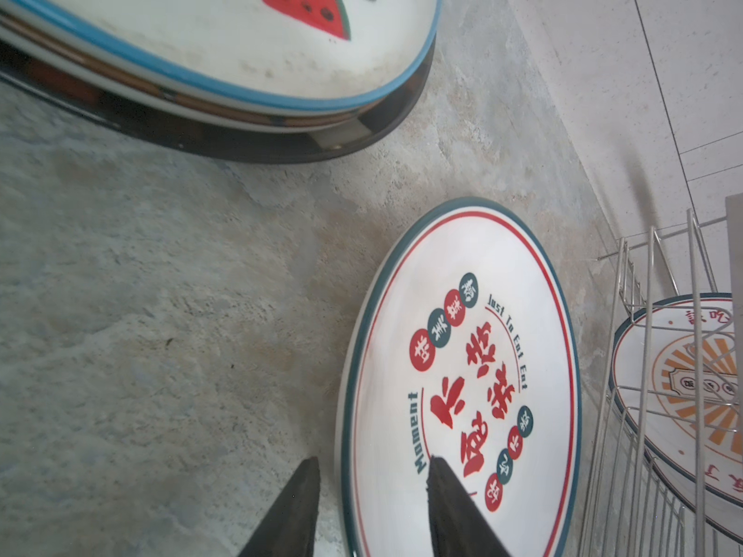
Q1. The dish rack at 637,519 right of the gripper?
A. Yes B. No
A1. A.

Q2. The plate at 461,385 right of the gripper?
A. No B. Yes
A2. B.

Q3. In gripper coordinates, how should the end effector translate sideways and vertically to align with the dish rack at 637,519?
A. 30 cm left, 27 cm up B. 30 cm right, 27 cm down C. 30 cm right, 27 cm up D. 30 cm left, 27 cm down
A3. B.

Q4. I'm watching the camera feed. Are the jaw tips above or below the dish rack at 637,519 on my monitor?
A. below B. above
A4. B.

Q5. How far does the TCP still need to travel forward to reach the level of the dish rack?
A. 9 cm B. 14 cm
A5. B.

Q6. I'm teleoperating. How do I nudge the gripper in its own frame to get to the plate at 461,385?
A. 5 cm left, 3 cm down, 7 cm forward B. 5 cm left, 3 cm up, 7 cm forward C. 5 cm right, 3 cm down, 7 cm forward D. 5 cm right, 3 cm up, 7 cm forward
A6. C.

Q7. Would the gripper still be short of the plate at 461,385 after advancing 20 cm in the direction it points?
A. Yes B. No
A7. B.

